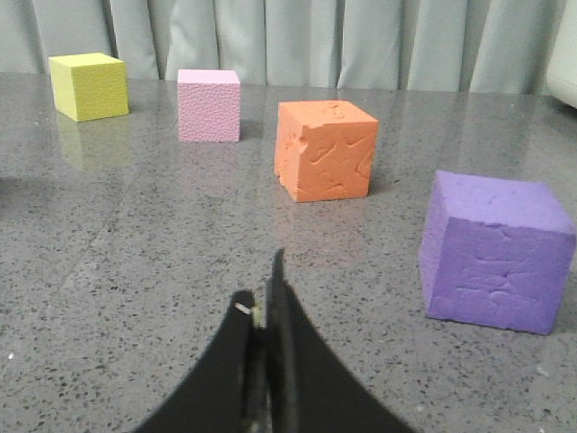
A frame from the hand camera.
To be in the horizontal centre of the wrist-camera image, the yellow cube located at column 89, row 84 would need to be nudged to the right.
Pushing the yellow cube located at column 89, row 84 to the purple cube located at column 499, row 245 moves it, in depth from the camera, closer
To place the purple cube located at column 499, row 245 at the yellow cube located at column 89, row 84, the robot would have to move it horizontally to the left in the image.
